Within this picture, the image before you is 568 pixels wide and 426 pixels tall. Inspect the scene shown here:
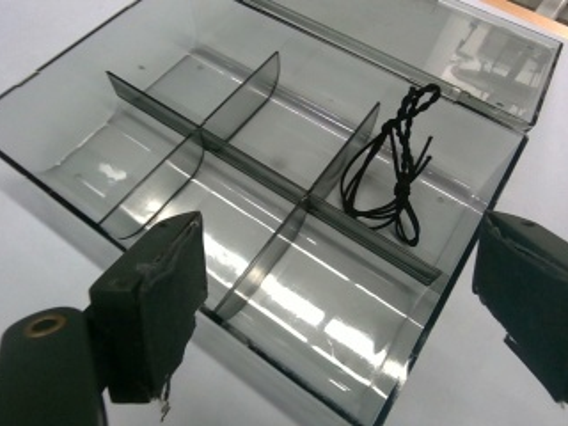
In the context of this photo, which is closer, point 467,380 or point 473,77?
point 467,380

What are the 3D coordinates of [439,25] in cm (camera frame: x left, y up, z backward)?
(-9.9, 11.9, -23.8)

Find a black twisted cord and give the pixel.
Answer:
[394, 167]

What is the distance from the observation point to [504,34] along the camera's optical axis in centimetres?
23.2

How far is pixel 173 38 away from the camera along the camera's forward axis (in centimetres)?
22.8

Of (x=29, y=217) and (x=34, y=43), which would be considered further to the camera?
(x=34, y=43)

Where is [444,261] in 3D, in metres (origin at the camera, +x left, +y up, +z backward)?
(-0.065, -0.020, -0.152)

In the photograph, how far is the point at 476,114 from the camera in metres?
0.152

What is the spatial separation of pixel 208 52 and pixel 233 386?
0.182m

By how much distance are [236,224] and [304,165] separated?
0.044m

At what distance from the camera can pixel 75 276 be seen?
0.563ft

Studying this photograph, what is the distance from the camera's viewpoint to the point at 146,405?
0.148 m

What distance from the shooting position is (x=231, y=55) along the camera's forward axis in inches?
8.96

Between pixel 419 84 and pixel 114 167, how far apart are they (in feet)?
0.487

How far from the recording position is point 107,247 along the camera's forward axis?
0.177 m

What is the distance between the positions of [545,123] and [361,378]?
17.0cm

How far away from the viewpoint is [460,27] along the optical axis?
0.236 meters

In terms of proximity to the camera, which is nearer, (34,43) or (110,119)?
(110,119)
